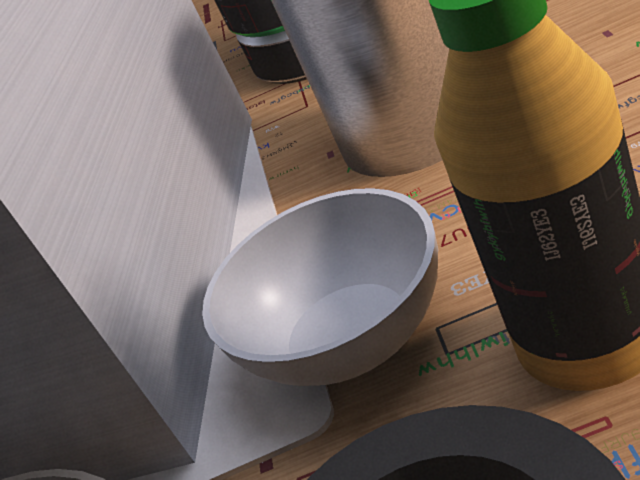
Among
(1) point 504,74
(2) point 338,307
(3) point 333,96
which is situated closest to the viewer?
(1) point 504,74

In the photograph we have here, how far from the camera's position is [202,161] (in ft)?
1.485

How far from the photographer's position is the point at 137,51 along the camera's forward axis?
414 mm

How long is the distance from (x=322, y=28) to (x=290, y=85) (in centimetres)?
17.1

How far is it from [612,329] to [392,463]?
8.1 centimetres

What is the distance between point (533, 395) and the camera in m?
0.315

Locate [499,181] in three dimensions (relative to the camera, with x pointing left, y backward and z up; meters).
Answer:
(-0.051, -0.260, 0.017)

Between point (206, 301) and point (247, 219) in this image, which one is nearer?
point (206, 301)

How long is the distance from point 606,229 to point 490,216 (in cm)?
3.4

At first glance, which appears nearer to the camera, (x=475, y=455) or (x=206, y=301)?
(x=475, y=455)

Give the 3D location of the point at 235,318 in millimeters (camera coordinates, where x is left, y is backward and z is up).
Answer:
(34, -370, -32)

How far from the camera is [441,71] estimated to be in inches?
16.80

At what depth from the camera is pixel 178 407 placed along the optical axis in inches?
13.75

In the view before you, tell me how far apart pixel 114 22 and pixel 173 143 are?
6.0 cm

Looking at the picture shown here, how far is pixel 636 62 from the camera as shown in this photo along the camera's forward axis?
447 mm

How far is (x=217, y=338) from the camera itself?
34.0 cm

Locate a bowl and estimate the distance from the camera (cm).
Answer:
(325, 288), 39.0 cm

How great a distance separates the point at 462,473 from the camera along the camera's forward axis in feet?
0.927
